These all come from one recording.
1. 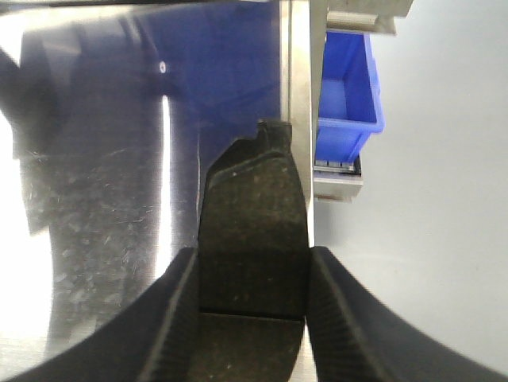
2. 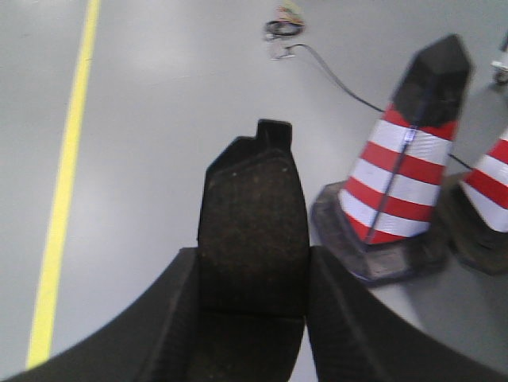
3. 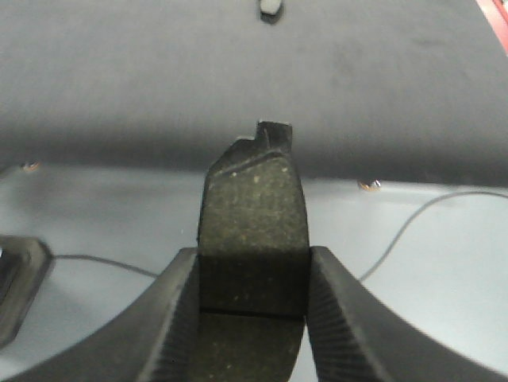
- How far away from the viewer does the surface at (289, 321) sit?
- I'd estimate 125 mm.
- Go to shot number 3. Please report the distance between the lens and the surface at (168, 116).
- That's 492 mm.
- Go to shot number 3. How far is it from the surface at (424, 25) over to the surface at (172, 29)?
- I'd say 386 mm.
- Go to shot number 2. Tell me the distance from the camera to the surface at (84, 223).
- Somewhere near 1307 mm.
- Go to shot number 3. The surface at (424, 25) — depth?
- It's 599 mm away.
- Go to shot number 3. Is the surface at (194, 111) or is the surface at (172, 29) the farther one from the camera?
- That's the surface at (172, 29).
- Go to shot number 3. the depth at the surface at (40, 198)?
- 1464 mm, roughly.
